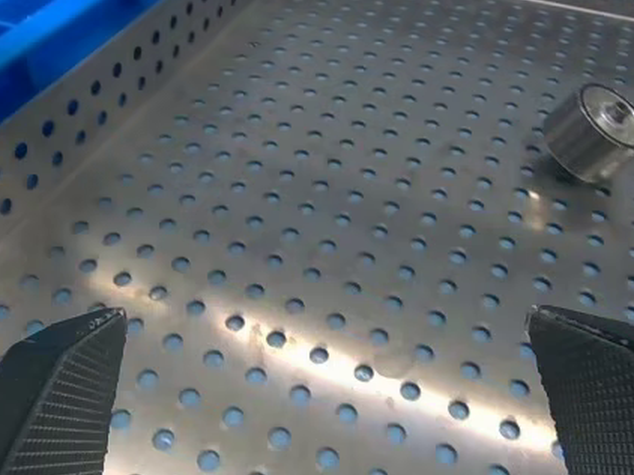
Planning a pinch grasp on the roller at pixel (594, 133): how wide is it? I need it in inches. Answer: My estimate is 1.7 inches.
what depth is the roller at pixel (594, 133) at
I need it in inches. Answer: 10.1 inches, roughly.
